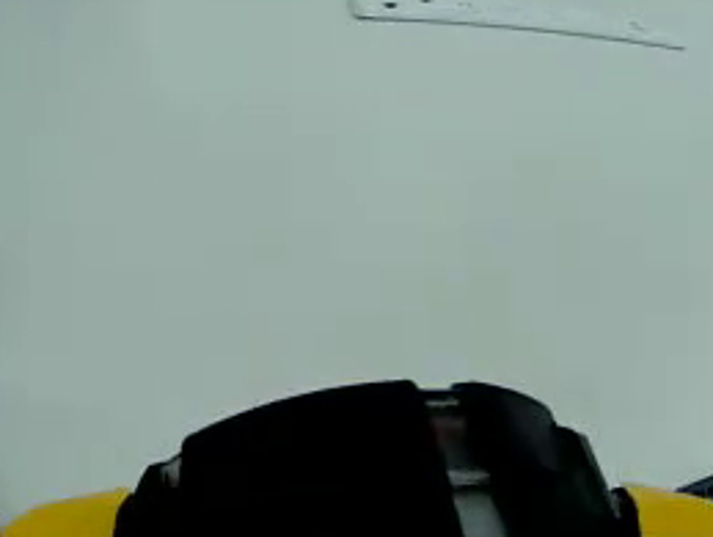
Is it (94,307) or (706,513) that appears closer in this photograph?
(706,513)

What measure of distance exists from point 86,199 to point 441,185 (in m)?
0.152

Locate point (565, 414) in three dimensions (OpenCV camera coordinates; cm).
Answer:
(6.4, 4.6, 16.8)

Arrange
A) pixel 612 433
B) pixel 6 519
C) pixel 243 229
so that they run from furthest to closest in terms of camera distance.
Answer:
pixel 243 229, pixel 612 433, pixel 6 519

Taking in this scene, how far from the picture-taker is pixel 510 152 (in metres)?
0.271

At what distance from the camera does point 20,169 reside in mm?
234

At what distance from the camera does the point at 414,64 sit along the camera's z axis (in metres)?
0.334

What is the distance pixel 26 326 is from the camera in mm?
175

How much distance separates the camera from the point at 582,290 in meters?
0.206

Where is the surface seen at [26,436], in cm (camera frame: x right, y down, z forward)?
(-9.8, 5.0, 14.7)

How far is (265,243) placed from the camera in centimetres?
21.3

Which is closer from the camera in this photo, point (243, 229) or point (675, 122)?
point (243, 229)

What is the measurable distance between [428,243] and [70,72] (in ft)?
0.786

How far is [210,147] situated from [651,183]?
8.49 inches

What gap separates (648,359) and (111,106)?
0.902ft

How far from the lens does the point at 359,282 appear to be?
0.203 meters

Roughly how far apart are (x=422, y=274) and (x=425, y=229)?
2.5cm

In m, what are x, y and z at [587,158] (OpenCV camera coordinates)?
(0.117, -0.055, 0.274)

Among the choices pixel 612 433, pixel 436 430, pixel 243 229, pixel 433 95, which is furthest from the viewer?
pixel 433 95

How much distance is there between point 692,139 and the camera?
1.003 feet

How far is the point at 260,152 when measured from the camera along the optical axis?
0.834 ft

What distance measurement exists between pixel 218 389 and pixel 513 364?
0.303ft

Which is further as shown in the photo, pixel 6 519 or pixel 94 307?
pixel 94 307
